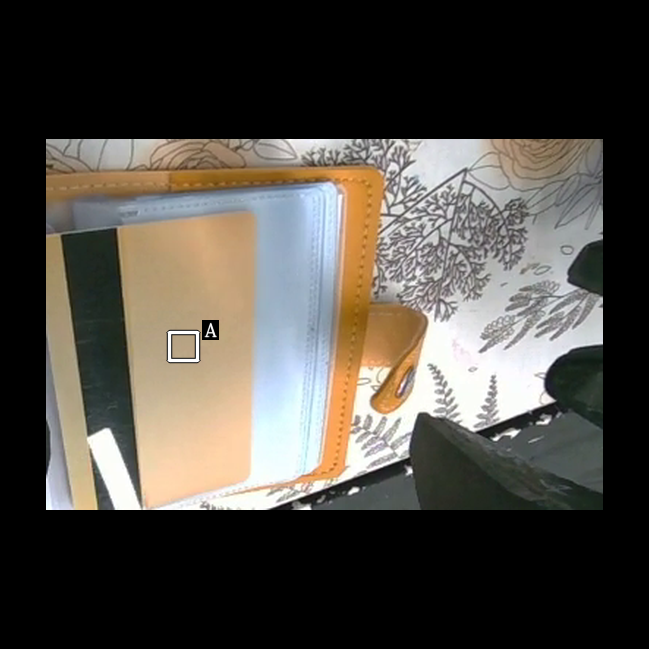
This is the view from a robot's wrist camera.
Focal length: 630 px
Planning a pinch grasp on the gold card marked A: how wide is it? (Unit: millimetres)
56 millimeters.
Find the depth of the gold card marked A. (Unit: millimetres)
177 millimeters.
